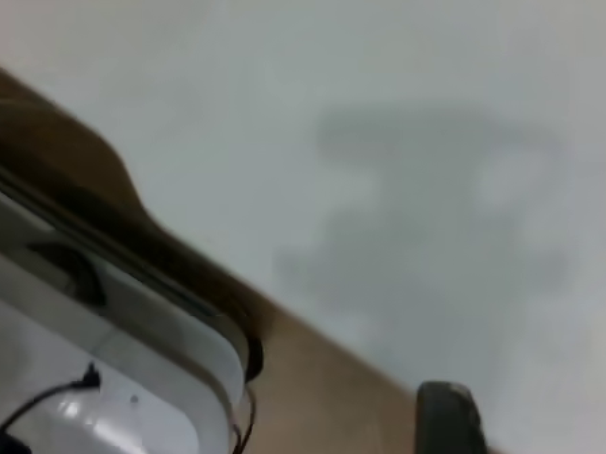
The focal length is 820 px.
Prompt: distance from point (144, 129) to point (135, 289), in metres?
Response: Looks like 0.621 metres.

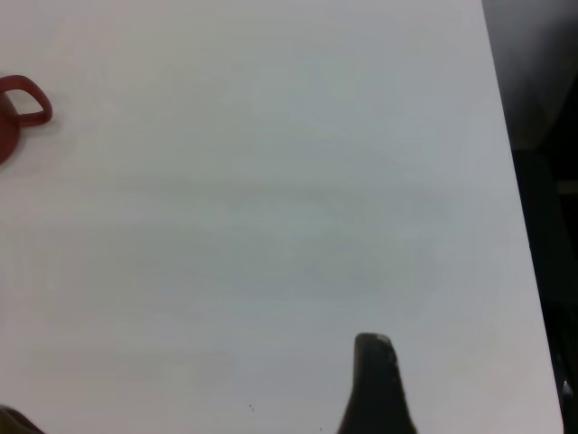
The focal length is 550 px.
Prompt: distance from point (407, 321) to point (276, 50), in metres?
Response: Looks like 0.337 metres.

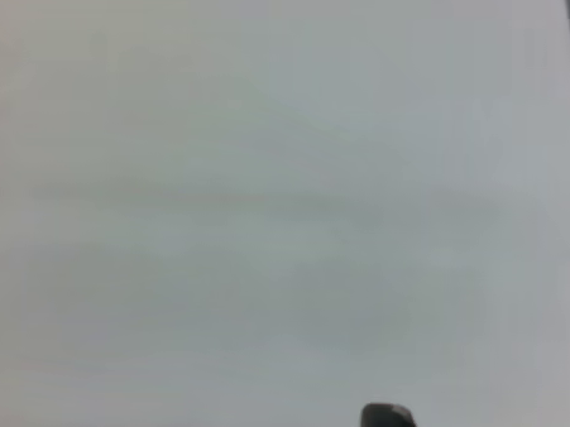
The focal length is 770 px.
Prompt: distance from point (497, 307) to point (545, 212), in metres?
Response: Looks like 0.083 metres.

